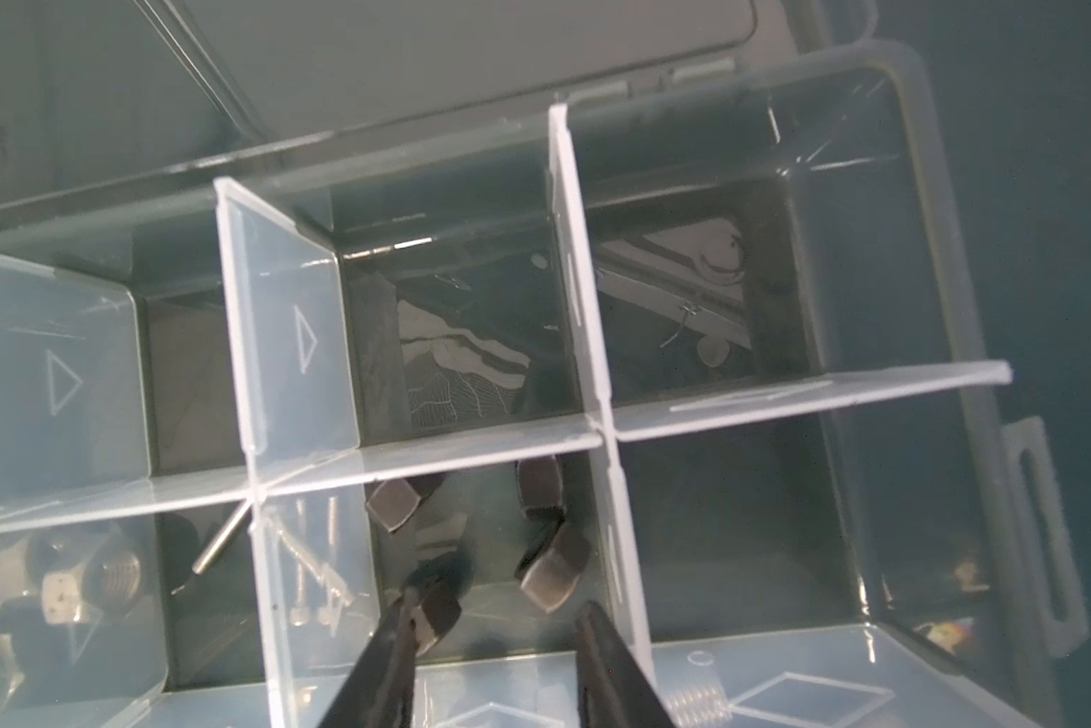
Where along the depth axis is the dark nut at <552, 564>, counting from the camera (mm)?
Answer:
Looks like 134 millimetres.
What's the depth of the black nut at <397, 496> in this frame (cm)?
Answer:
Maybe 13.2 centimetres.
